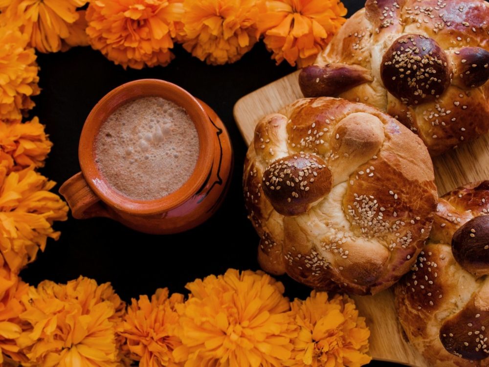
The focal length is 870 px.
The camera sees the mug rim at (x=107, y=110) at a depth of 0.566 meters.
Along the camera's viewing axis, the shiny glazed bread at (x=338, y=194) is 0.544 meters out.
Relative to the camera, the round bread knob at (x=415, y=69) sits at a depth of 0.545 meters.
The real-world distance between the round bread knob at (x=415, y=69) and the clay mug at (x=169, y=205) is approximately 0.176 meters.
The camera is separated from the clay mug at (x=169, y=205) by 0.550 meters.
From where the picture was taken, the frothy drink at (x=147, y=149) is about 0.569 meters away.
